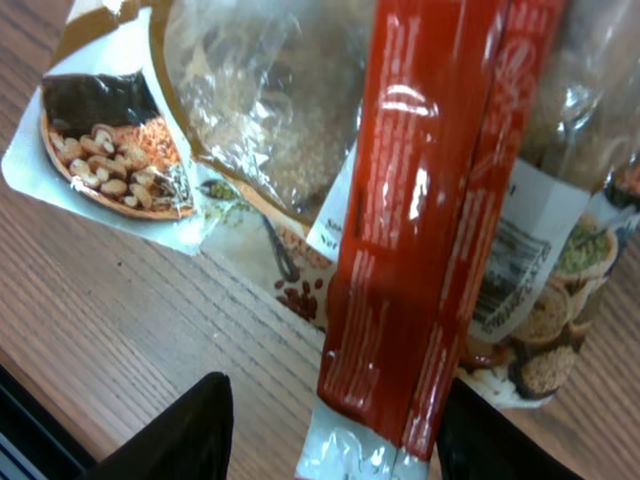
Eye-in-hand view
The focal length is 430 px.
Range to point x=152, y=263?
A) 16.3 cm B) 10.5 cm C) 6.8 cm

A) 16.3 cm

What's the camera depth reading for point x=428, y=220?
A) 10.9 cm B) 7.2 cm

B) 7.2 cm

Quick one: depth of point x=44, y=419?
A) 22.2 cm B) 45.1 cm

A) 22.2 cm

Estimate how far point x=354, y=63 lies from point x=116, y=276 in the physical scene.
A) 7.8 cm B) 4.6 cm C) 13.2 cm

C) 13.2 cm

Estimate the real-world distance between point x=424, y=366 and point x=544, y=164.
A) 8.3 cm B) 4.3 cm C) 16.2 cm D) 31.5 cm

B) 4.3 cm

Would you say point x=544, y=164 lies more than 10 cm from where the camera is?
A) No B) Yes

A) No

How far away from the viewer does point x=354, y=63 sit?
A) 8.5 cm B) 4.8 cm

A) 8.5 cm

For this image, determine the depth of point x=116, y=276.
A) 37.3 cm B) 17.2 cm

B) 17.2 cm

